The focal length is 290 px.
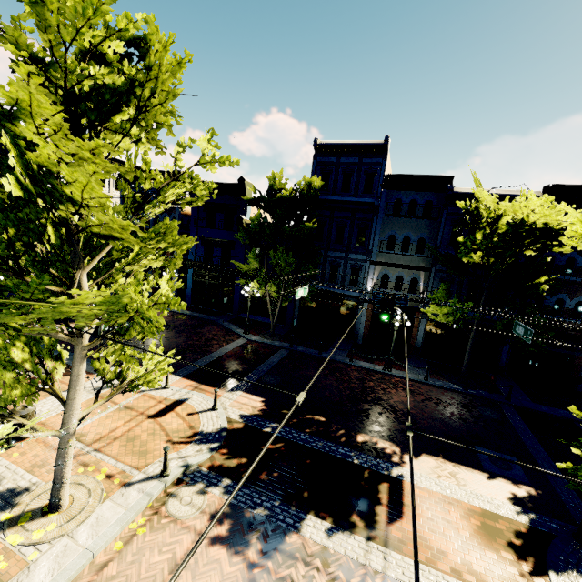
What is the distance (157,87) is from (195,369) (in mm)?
13078

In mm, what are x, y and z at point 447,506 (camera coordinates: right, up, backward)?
(4548, -6262, -8438)

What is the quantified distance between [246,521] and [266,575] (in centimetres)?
129

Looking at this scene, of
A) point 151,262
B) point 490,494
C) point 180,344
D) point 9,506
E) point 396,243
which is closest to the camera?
point 151,262

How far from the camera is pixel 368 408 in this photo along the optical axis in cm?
1321

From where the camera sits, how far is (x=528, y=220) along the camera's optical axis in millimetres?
12133

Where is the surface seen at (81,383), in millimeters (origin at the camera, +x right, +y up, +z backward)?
(-4603, -2027, -6391)

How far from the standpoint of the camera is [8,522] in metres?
6.50

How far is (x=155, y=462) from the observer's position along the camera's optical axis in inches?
340

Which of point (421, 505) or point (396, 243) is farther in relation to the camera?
point (396, 243)

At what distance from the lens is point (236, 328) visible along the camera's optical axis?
861 inches

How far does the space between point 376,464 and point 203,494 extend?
18.3 feet

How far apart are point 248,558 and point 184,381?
8446mm

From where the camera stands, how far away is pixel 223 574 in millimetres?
6129

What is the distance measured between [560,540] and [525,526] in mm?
754

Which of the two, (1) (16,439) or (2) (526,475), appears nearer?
(1) (16,439)

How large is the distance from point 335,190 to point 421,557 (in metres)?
20.0

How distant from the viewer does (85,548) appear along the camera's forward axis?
6.17m

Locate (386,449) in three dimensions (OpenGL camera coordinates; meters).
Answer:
(3.50, -5.78, -10.60)

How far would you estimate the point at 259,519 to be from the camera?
24.3 feet

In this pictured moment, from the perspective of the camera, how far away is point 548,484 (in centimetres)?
984

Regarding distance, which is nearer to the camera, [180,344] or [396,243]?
[180,344]

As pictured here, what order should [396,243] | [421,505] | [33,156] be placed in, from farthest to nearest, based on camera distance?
[396,243], [421,505], [33,156]
